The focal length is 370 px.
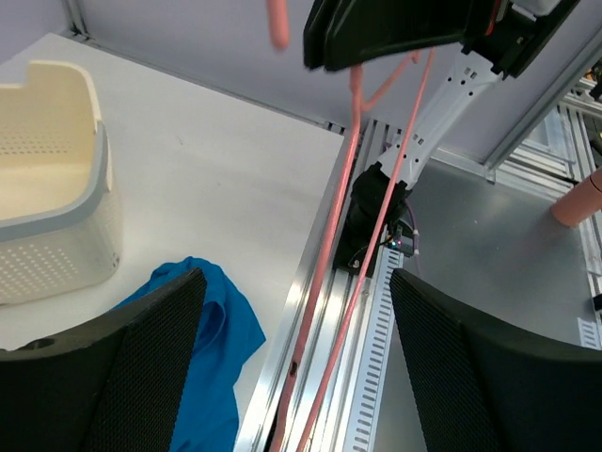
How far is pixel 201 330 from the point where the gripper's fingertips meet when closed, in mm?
354

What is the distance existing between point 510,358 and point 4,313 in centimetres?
60.9

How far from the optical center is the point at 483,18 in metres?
0.15

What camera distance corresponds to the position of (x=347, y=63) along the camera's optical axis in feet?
0.40

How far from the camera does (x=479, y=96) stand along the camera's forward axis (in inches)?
19.07

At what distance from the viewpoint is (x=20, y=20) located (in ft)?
2.43

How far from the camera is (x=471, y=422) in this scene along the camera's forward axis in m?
0.08

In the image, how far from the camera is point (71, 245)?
0.42 m

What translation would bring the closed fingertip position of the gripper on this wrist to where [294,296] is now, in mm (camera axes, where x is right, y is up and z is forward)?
(-10, -86, 429)

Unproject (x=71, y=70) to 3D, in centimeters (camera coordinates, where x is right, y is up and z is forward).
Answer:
(-31.0, 21.4, 48.7)

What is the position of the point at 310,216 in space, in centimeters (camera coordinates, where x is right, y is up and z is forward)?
(1.5, 2.4, 67.0)

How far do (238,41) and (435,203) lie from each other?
1.800 feet

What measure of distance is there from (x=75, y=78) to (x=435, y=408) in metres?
0.58

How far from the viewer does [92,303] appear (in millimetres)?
512

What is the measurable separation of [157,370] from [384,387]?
0.49 m

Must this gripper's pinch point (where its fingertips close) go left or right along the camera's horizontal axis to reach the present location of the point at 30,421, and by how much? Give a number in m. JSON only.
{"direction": "left", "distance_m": 0.040}

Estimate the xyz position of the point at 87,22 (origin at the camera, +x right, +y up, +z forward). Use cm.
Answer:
(-51.1, 49.3, 86.3)

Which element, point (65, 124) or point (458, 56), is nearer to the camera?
point (458, 56)

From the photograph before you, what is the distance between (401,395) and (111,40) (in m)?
0.99

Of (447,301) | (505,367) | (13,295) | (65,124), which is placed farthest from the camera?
(65,124)

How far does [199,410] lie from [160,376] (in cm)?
37.5

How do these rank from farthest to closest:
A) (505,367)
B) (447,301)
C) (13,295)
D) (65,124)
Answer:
(65,124), (13,295), (447,301), (505,367)

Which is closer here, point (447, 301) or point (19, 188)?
point (447, 301)

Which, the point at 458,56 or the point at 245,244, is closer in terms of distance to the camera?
the point at 458,56

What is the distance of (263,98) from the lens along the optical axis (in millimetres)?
867

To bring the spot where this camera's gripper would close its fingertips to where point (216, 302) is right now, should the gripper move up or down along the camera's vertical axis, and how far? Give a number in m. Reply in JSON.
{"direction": "down", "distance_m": 0.071}

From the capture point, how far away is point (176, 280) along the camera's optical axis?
0.12 m
